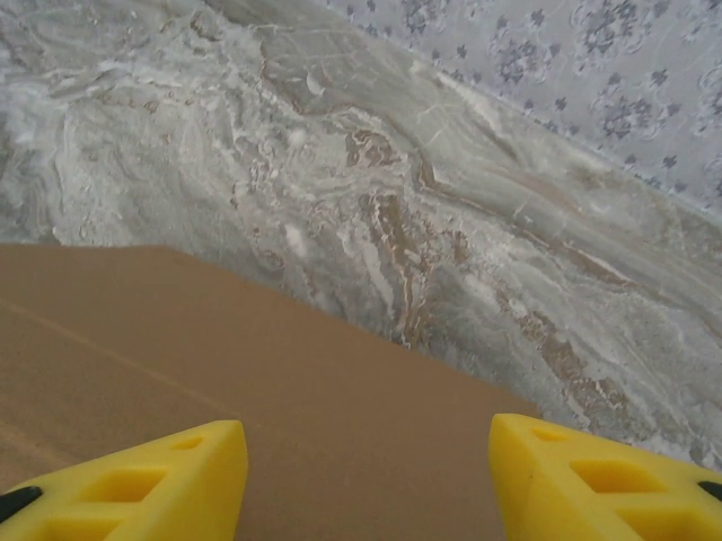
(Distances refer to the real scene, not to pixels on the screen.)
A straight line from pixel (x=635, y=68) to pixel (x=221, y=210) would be 37.5 cm long.
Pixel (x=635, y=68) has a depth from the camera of 37.6 cm.
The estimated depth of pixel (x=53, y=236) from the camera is 34.7 cm.
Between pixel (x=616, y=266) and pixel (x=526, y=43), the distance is 22.5 cm.
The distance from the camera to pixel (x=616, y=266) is 37.8 cm.
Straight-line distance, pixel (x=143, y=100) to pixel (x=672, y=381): 51.7 cm.
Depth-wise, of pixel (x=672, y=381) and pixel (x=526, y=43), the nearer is pixel (x=672, y=381).
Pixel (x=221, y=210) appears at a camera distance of 37.0 cm.
